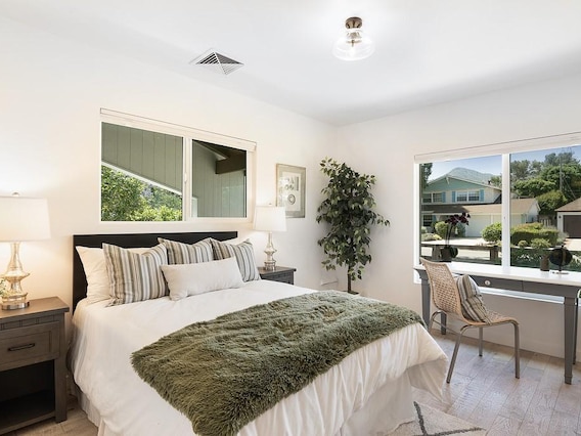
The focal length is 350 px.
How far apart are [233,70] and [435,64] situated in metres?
1.68

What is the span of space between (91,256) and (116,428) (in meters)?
1.26

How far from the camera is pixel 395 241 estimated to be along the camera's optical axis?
4.16 m

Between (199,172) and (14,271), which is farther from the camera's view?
(199,172)

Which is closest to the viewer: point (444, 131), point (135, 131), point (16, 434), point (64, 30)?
point (16, 434)

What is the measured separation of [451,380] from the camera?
8.61 feet

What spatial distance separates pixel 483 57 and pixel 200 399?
117 inches

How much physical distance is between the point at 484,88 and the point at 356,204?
1743 millimetres

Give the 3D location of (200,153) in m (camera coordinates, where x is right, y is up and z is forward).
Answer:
(-0.86, 0.63, 3.44)

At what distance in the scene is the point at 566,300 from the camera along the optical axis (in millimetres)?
2612

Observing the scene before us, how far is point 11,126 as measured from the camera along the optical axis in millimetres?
2364

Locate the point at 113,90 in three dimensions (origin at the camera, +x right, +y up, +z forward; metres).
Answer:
(-1.38, 0.99, 2.79)

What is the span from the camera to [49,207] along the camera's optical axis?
2.51 meters

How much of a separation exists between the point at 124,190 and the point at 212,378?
7.07 feet

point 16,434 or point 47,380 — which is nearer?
point 16,434

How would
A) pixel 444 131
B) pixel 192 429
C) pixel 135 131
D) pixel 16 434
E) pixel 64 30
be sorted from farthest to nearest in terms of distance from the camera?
pixel 444 131 → pixel 135 131 → pixel 64 30 → pixel 16 434 → pixel 192 429

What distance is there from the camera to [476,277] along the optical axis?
3044 millimetres

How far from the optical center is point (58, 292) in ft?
8.36

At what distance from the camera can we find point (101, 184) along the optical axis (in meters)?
2.81

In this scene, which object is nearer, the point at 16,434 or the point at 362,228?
the point at 16,434

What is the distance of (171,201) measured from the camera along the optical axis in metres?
3.24

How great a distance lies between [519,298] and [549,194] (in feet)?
3.35

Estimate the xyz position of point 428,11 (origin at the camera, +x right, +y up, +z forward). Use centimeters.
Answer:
(84, 126, 211)
